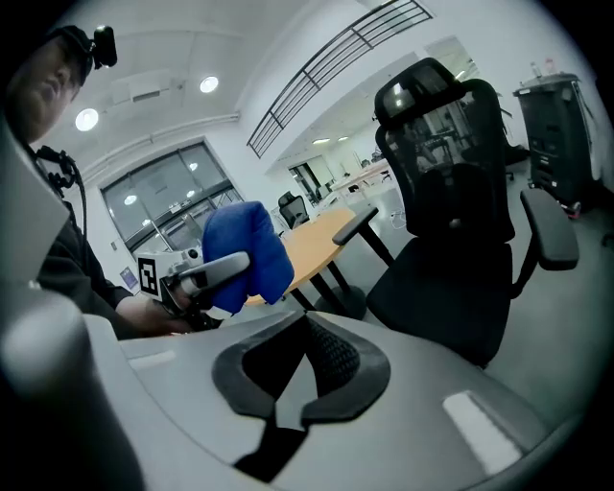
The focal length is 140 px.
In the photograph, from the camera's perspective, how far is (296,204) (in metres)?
2.27

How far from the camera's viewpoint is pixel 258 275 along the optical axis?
18.4 centimetres

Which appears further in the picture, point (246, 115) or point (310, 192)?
point (310, 192)

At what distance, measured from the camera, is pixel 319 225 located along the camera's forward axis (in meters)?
1.07

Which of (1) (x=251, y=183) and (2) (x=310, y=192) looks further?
(2) (x=310, y=192)

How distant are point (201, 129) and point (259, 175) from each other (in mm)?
2568

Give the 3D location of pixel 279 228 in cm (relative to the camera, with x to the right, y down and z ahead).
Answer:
(-92.5, -34.0, 475.2)

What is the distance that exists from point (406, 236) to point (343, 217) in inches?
43.30

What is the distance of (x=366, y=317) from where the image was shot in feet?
3.33

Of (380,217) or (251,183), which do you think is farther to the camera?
(251,183)

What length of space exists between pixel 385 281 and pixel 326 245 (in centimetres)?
31.4

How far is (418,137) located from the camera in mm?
405

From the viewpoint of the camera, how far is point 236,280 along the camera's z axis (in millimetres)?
175

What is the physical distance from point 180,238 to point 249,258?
4.44m

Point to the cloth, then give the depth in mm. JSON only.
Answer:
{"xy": [268, 257], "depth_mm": 187}

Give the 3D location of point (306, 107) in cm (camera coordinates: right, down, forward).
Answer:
(-2.3, -327.0, 288.0)

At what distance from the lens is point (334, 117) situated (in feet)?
10.93

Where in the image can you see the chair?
(461, 222)

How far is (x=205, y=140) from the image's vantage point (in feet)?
11.84
